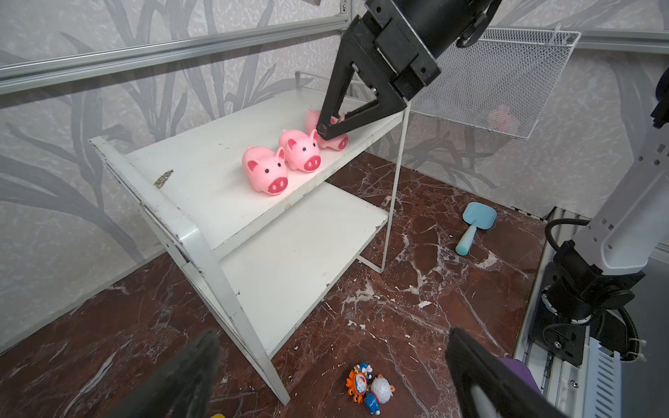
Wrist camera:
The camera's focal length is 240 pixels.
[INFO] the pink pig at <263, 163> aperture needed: 3.2 cm
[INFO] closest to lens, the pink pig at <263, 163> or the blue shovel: the pink pig
